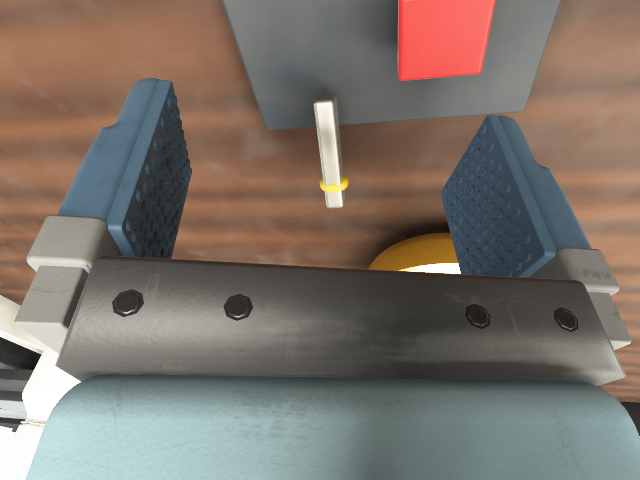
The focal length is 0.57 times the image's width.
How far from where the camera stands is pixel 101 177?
0.082 meters

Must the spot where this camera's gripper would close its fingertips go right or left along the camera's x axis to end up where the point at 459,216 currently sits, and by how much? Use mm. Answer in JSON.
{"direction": "right", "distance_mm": 46}

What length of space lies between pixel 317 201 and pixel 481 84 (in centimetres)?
13.6

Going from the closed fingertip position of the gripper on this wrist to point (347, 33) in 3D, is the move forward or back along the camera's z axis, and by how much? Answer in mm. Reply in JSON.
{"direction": "forward", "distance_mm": 41}

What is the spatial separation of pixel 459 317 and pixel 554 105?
0.607 ft

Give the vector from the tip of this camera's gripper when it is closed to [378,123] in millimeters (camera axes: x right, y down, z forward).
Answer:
(31, -36, 91)

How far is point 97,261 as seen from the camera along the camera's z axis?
0.065m

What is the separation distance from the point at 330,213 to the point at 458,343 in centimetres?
23.0

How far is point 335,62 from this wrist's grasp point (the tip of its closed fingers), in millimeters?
75

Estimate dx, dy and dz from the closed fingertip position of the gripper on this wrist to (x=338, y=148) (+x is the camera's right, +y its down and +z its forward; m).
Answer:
(0.007, -0.015, 0.066)

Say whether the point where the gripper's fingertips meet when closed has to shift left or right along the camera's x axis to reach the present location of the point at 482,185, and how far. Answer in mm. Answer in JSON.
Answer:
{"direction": "right", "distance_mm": 48}

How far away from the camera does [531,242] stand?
9.4 cm

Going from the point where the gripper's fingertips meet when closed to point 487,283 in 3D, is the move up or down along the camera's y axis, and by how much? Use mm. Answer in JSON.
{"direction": "down", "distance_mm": 41}

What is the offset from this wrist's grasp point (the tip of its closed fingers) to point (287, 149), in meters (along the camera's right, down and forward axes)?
(-0.024, -0.026, 0.114)

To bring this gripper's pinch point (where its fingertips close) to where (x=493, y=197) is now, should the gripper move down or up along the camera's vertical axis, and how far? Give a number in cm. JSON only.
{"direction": "down", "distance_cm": 2.0}

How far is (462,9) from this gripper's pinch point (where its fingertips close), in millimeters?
72

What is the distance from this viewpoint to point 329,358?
2.39 inches

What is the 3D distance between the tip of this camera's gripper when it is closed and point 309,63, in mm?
76

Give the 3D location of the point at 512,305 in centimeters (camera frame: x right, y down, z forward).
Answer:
(3.7, 1.2, 7.1)

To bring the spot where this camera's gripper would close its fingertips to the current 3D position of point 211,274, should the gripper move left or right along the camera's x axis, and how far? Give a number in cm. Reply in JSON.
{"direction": "left", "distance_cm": 2.2}
